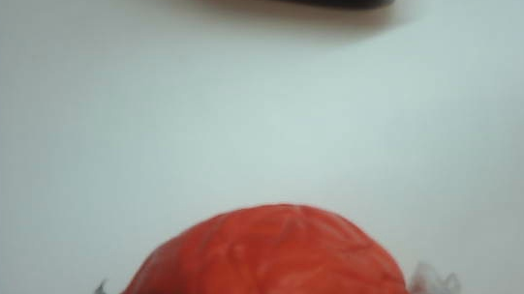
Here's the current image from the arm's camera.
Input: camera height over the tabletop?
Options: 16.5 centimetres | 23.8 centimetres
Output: 16.5 centimetres
